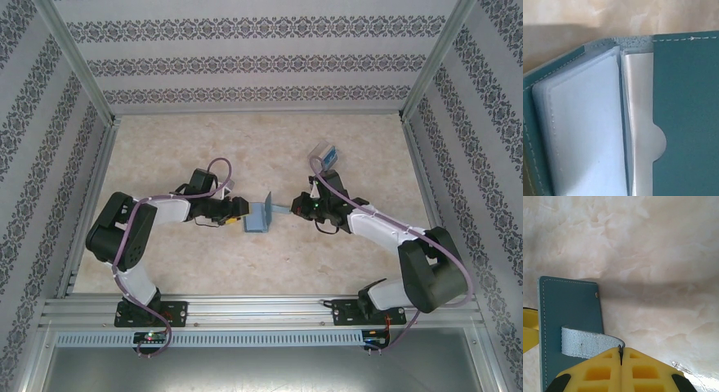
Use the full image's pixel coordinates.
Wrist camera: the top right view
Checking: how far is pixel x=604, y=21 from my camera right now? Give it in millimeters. roughly 144 mm
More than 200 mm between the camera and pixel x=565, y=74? nope
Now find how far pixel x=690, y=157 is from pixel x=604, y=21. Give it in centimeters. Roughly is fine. roughly 8 cm
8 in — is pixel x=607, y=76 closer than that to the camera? yep
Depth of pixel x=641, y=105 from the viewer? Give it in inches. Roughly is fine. roughly 5 in
